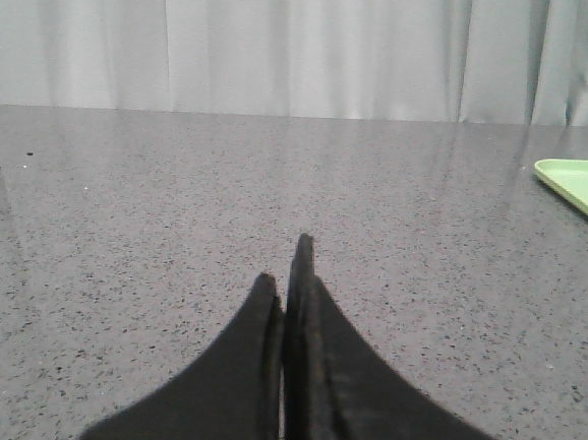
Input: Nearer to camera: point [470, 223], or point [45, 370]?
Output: Point [45, 370]
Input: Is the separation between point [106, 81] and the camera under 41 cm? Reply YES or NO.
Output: NO
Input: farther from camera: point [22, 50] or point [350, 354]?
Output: Point [22, 50]
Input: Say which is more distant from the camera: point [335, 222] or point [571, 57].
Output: Point [571, 57]
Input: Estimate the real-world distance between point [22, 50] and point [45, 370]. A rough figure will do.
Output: About 66 cm
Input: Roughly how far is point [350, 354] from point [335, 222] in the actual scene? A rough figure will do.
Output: About 32 cm
